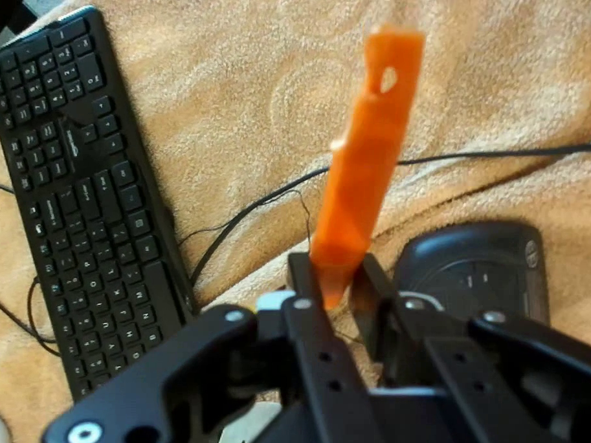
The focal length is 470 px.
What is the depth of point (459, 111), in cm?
37.0
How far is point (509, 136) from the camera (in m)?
0.356
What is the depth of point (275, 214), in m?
0.403
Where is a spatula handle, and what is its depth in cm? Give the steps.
Location: (366, 161)
Edges: (332, 159), (392, 176)
Size in the image = sqrt((392 - 332)**2 + (176 - 159)**2) = 62 px
Physical size ~ 1.7 cm
Depth = focal length * physical size / size in the image = 470 * 1.7 / 62 = 12.9 cm
